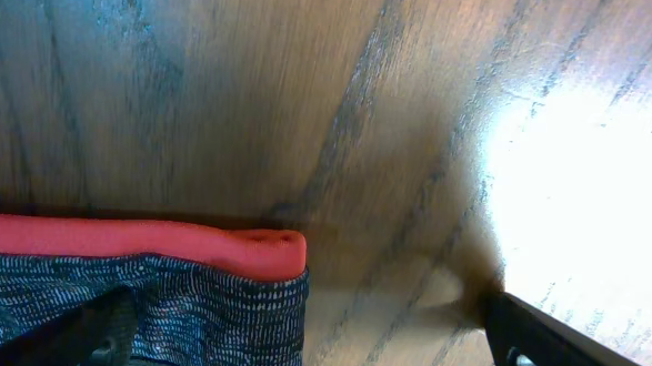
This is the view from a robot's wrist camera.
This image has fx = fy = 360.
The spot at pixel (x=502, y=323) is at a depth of 8.9 centimetres.
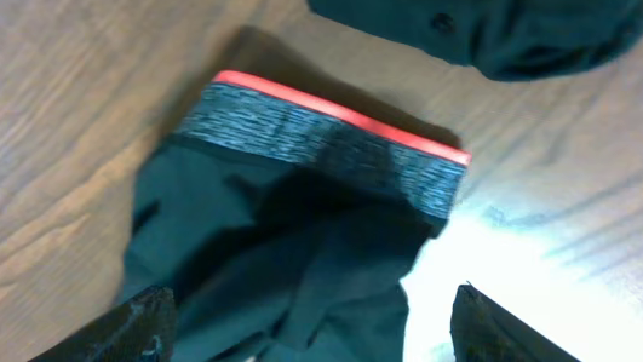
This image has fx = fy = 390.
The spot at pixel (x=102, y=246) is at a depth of 31.5 centimetres.
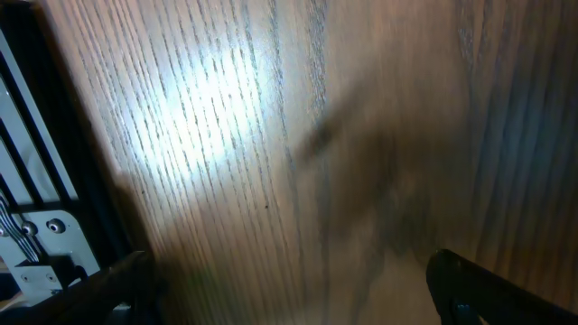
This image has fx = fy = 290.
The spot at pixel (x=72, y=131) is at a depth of 16.6 centimetres.
